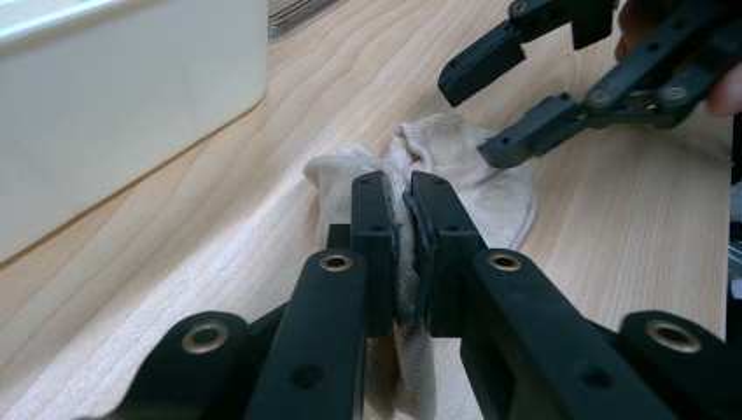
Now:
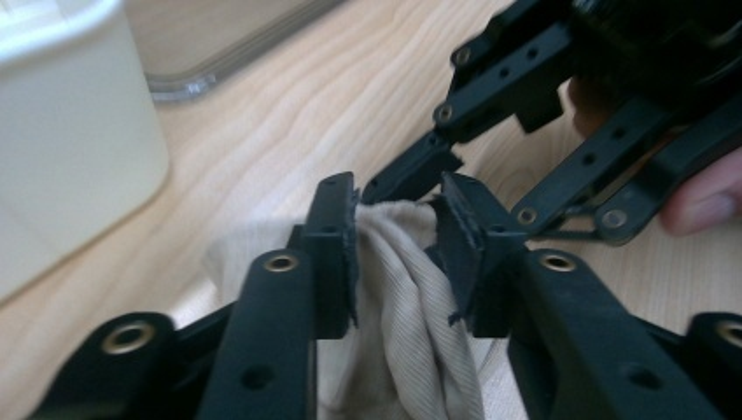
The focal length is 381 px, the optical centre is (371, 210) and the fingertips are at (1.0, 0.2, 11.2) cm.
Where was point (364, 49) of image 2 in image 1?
[408, 8]
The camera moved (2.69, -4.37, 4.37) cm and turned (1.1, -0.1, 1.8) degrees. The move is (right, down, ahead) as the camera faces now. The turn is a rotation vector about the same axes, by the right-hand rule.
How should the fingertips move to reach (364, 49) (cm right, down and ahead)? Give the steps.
Same point in image 1: (408, 8)
Lens distortion: small
With the camera's turn undone = (408, 8) rotated by (-1.1, 0.1, -1.8) degrees = (402, 16)
Parallax in x = 402 - 364 = 38 px
Pixels from centre = 402 - 371 = 31 px
Depth = (focal length · move right - pixels from centre · move ahead) / parallax = (381 · 2.69 - 31 · 4.37) / 38 = (1024.89 - 135.47) / 38 = 889.42 / 38 = 23.4 cm
Right of the camera = (x - centre x) · depth / focal length = (364 - 371) · 23.4 / 381 = -0.4 cm
Down from the camera = (y - centre y) · depth / focal length = (49 - 210) · 23.4 / 381 = -9.9 cm
Offset = (right, down, depth) - fingertips = (-0.4, -9.9, 23.4) - (1.0, 0.2, 11.2) = (-1.4, -10.1, 12.2) cm
Is that point where the fingertips would close? no
